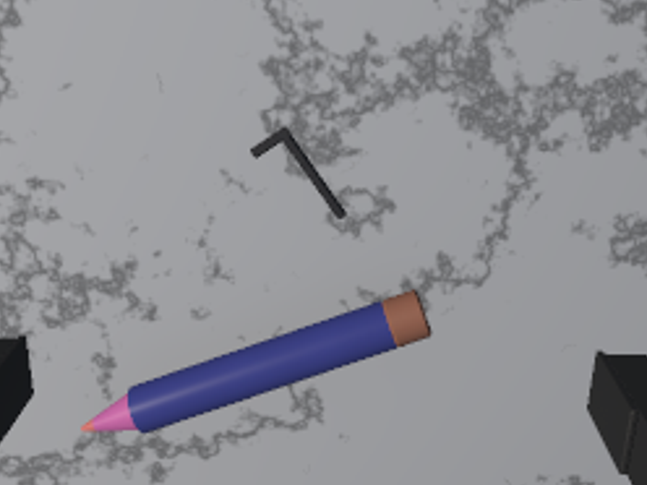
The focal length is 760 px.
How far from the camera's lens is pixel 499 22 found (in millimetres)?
232

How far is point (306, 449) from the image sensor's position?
11.33 inches

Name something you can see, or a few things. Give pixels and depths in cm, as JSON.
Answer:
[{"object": "hex key", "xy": [303, 162], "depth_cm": 24.3}, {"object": "marker", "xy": [267, 366], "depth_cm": 25.6}]

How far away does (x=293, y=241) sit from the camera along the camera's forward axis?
0.842ft

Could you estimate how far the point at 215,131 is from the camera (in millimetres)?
242

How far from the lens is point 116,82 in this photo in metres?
0.235

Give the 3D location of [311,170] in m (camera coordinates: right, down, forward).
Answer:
(-0.004, -0.023, 0.245)

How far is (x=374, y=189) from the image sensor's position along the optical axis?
0.823ft

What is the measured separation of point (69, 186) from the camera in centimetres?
24.7

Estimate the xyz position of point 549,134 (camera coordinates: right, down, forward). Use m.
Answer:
(0.074, -0.035, 0.246)

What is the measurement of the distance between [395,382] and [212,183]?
0.098m

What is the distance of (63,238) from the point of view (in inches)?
9.98
